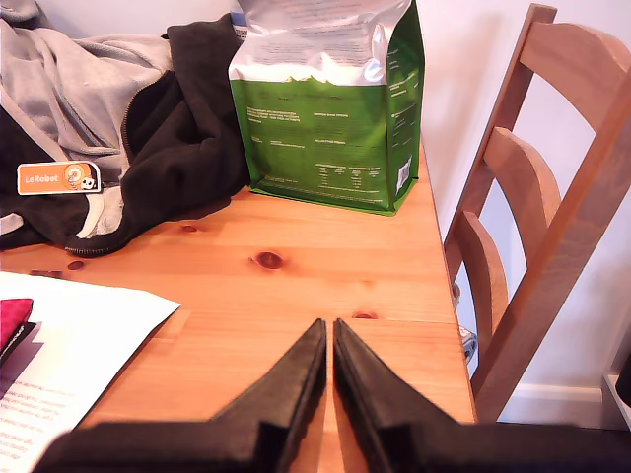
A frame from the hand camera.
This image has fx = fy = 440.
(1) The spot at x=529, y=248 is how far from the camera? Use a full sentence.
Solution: Along the camera's viewing axis, the spot at x=529, y=248 is 42 centimeters out.
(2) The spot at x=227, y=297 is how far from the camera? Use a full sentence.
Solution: Along the camera's viewing axis, the spot at x=227, y=297 is 36 centimeters out.
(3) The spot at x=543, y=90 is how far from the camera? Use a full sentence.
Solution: Along the camera's viewing axis, the spot at x=543, y=90 is 68 centimeters out.
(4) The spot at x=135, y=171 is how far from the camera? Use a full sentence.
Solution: Along the camera's viewing axis, the spot at x=135, y=171 is 43 centimeters out.
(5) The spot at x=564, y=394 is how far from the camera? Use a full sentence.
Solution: Along the camera's viewing axis, the spot at x=564, y=394 is 109 centimeters out.
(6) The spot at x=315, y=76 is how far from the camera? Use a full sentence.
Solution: Along the camera's viewing axis, the spot at x=315, y=76 is 41 centimeters out.
